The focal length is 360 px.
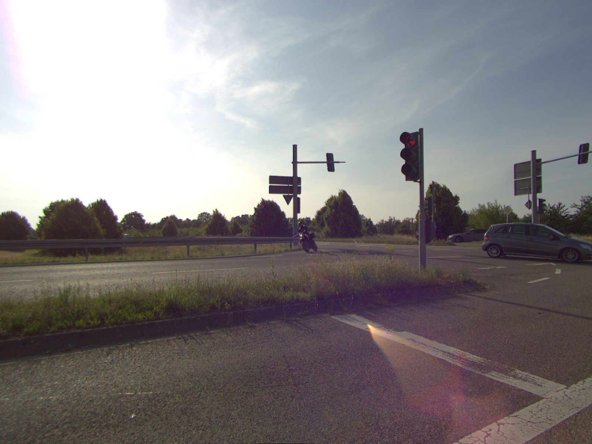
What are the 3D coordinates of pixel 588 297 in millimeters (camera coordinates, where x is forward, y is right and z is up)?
(7725, 6028, -1496)

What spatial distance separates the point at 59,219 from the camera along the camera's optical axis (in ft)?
123

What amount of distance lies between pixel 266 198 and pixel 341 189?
51.1 ft

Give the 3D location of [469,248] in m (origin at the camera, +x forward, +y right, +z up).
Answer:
(21.39, 9.98, -1.46)

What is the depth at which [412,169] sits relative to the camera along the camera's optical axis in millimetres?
8825

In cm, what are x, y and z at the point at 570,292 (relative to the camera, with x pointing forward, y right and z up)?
(815, 598, -148)

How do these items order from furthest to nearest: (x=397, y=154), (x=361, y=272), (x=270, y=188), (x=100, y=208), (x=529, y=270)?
1. (x=100, y=208)
2. (x=270, y=188)
3. (x=529, y=270)
4. (x=397, y=154)
5. (x=361, y=272)

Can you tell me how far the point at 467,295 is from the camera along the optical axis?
25.2 feet

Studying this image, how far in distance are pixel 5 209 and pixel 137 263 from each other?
80.1 m

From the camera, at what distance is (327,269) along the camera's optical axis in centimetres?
712

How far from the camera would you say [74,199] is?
126 feet

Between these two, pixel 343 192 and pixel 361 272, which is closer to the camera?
pixel 361 272

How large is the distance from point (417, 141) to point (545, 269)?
676 cm

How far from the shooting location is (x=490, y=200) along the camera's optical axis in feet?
232

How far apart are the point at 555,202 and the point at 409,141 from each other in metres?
78.8

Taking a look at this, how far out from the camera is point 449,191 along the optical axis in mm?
48839

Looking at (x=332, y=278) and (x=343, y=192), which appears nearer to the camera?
(x=332, y=278)

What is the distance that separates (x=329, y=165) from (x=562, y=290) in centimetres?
2105

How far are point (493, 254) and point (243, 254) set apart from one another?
11782 mm

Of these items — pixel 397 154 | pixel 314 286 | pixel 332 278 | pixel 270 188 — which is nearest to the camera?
pixel 314 286

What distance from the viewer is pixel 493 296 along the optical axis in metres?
7.63

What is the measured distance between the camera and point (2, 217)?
68.5 m

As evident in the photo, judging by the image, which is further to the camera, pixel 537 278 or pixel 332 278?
pixel 537 278
